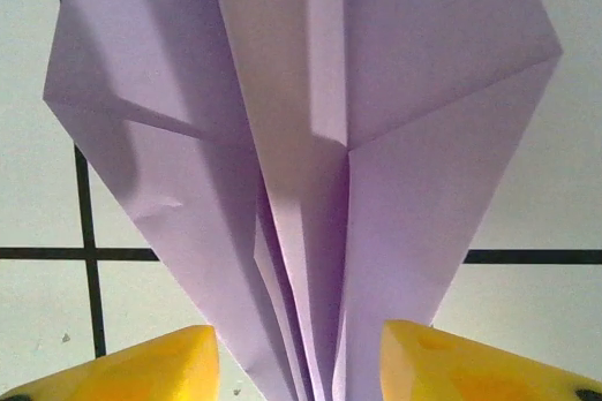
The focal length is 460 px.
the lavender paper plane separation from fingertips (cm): 7
